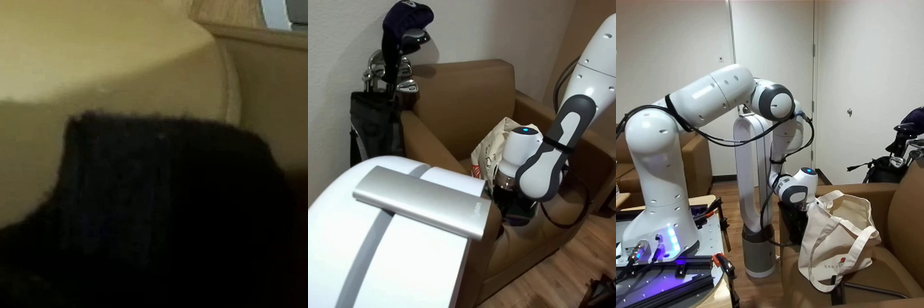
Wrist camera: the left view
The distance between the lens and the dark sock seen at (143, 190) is 15.9 centimeters.
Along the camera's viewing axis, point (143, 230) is 15.9 centimeters out.
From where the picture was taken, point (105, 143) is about 16.2 centimeters away.
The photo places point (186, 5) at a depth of 71.9 centimeters.
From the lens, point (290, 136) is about 23.6 centimeters away.
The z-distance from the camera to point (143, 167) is 16.0 centimeters.
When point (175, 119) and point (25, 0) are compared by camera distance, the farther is point (25, 0).
